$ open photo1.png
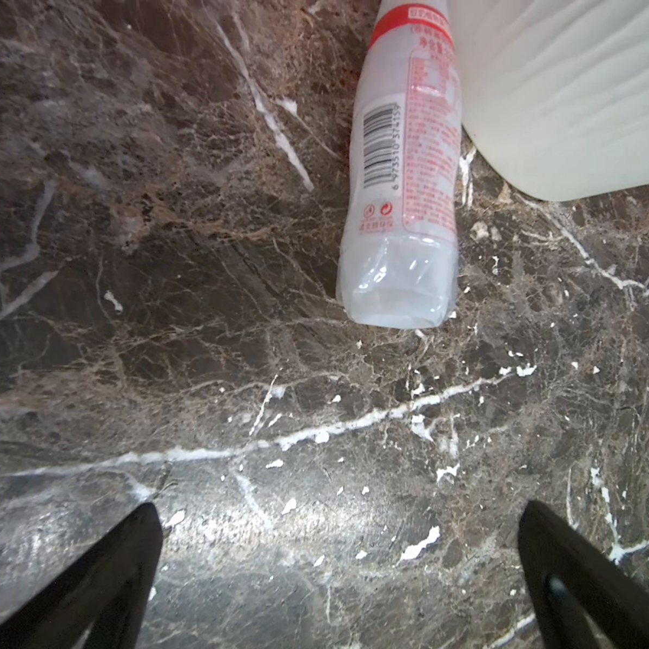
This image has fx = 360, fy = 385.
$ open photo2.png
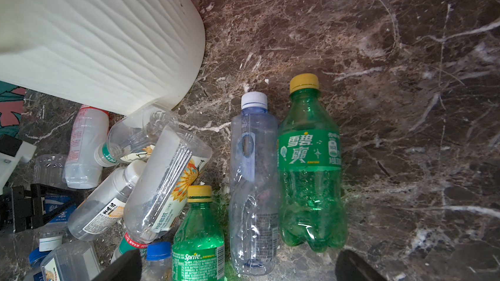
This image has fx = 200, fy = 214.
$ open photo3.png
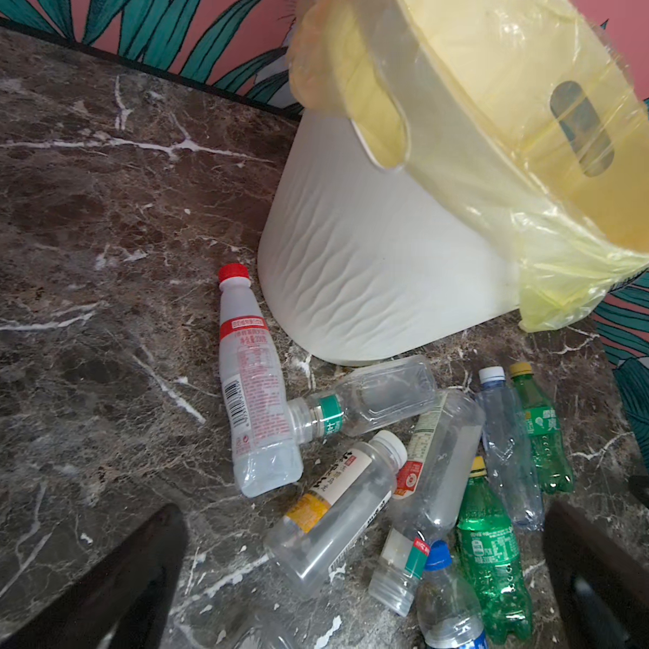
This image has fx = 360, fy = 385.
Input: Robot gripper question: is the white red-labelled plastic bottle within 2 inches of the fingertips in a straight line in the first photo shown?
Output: no
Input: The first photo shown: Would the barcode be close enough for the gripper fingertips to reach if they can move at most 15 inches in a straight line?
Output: yes
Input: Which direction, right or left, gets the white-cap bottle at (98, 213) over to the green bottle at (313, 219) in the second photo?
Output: right
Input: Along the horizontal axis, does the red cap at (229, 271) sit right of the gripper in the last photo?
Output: no
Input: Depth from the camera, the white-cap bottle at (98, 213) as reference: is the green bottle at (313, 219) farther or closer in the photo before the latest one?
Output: closer
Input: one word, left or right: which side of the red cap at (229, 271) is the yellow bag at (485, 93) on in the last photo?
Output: right
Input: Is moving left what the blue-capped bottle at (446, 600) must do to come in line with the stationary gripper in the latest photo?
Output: yes
